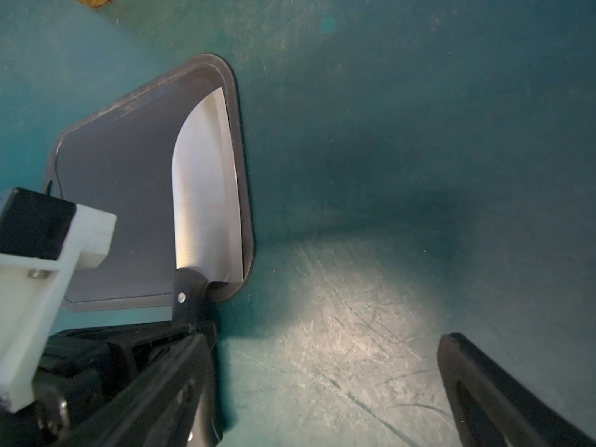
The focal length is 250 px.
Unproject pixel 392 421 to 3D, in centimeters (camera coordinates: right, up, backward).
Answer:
(6.1, -11.8, -15.9)

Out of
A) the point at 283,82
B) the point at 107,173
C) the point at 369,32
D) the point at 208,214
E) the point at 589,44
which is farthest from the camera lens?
the point at 107,173

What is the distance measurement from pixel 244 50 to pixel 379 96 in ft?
0.424

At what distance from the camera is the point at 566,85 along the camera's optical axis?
0.124m

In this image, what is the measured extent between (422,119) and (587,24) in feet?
0.301

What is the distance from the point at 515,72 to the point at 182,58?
0.905ft

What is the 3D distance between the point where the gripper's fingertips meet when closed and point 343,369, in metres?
0.092

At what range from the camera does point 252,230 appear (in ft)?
0.685

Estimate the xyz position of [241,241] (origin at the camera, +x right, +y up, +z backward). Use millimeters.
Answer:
(-46, -13, -213)

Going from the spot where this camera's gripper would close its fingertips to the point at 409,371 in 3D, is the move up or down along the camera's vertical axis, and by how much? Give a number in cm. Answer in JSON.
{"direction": "down", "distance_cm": 3.8}

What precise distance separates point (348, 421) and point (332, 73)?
0.230 m

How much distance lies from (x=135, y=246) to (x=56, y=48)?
300mm

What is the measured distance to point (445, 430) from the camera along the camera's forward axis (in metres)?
0.146

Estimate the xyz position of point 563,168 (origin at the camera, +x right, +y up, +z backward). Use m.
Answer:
(0.144, 0.028, -0.124)

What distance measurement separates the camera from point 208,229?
0.749 feet

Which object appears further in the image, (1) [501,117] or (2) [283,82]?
(2) [283,82]

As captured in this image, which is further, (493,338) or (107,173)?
(107,173)

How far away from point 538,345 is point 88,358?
23.2 centimetres

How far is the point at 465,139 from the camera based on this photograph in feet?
0.475

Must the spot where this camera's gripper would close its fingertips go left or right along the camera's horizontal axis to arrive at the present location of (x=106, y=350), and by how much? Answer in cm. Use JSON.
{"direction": "left", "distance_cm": 11.2}

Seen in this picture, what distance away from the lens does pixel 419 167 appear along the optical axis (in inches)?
6.13

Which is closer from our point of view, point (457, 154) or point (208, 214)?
point (457, 154)

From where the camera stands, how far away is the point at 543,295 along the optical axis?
0.127m

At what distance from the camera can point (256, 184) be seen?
20.9 cm

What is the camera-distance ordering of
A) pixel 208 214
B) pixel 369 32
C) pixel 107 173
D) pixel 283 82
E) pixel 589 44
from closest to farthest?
pixel 589 44, pixel 369 32, pixel 283 82, pixel 208 214, pixel 107 173

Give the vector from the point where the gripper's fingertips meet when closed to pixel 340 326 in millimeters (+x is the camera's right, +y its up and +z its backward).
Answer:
(18, -19, -80)

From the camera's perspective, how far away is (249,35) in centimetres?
21.7
